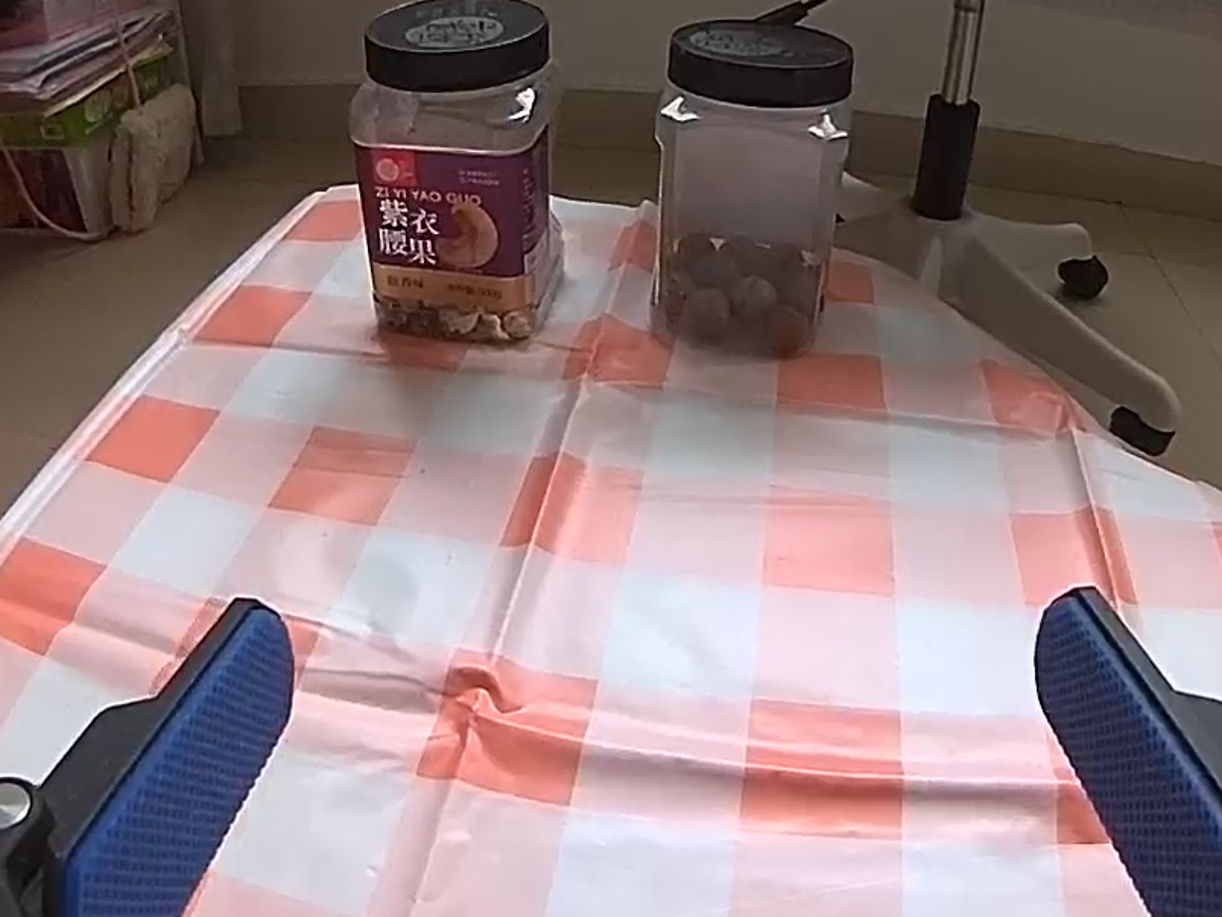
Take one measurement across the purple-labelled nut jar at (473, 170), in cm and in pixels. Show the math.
Physical size ≈ 9.9 cm
Endpoints: (356, 175), (551, 167)
Size in pixels = sqrt((551 - 356)^2 + (175 - 167)^2) = 195 px
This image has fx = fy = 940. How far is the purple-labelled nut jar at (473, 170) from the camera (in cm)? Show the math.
Depth = focal length * physical size / size in pixels = 940 * 9.9 / 195 = 47.7 cm
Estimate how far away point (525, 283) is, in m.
0.485
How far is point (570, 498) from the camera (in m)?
0.407
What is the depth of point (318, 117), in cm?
140.0
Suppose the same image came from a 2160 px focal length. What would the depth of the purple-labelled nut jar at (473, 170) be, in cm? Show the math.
Depth = focal length * physical size / size in pixels = 2160 * 9.9 / 195 = 109.7 cm
